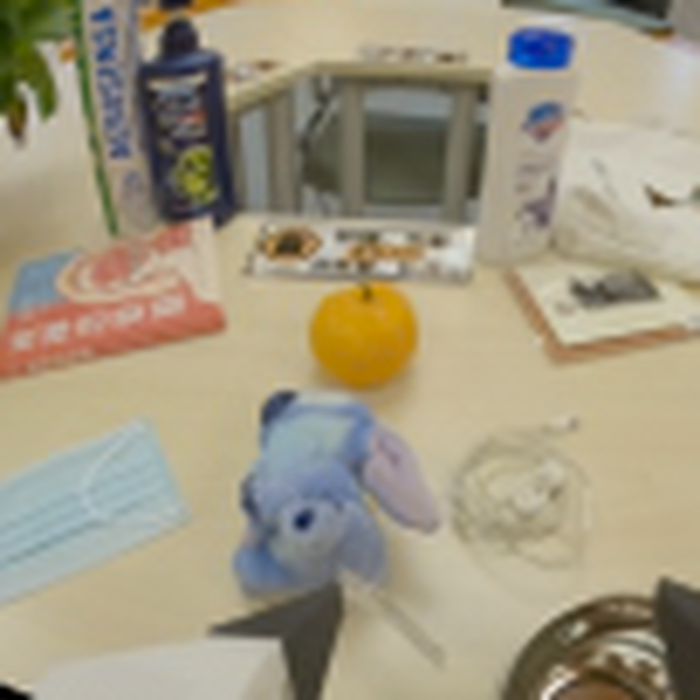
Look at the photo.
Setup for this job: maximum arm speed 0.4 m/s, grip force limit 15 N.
(1) Which of the blue-and-white plush toy at (319, 490) and the blue cap at (538, 51) is at the front, depth-wise?
Solution: The blue-and-white plush toy
(2) Report the depth value at the surface at (483, 10). Answer in mm.
Solution: 1318 millimetres
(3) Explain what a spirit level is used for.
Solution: A spirit level is used to check whether a surface is perfectly horizontal or vertical.
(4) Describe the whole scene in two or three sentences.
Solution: A pale tabletop holds a scattering of everyday items, including a blue plush toy, an orange fruit, a light-blue face mask and a coiled white cable. Bottles, printed packets and a white bag stand or lie toward the back, with green leaves at the upper left. Part of a shiny metal bowl and dark gripper tips show along the bottom edge.
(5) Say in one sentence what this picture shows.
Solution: It shows a light-coloured table with a plush toy, a piece of fruit, bottles and other small household items, seen from just above a gripper.
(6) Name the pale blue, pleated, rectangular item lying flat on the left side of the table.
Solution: A face mask
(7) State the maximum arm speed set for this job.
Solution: 0.4 m/s
